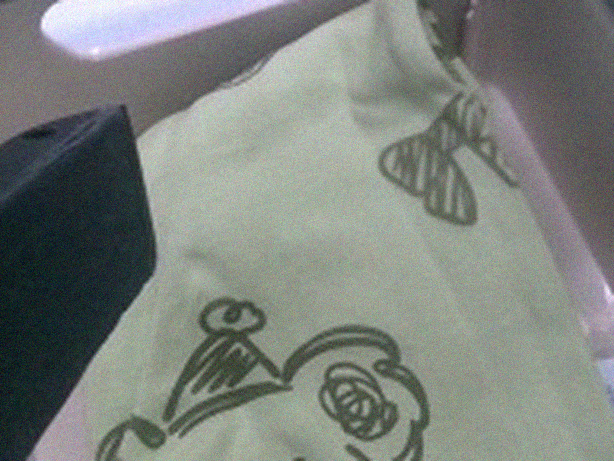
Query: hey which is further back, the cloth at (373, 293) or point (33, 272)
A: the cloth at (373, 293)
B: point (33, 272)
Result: A: the cloth at (373, 293)
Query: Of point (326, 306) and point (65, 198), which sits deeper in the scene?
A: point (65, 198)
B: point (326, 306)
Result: B: point (326, 306)
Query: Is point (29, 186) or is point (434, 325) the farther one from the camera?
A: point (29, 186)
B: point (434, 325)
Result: B: point (434, 325)
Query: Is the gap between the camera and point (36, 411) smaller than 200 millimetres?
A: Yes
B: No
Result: A: Yes
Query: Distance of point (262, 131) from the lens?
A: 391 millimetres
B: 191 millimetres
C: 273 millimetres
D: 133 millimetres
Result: B: 191 millimetres
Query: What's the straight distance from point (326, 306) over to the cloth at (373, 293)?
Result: 12 millimetres
